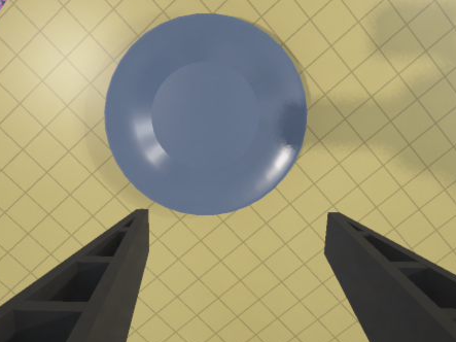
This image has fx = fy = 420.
- What's the range from the camera to the plate located at (205, 114), in meters?
- The depth is 0.33 meters.
- What's the range from the camera to pixel (186, 22), in meters?
- The depth is 0.29 meters.
- What's the range from the camera to pixel (246, 19), in meters?
- The depth is 0.31 meters.
- What's the range from the camera to pixel (20, 233), in meters?
- The depth is 0.36 meters.
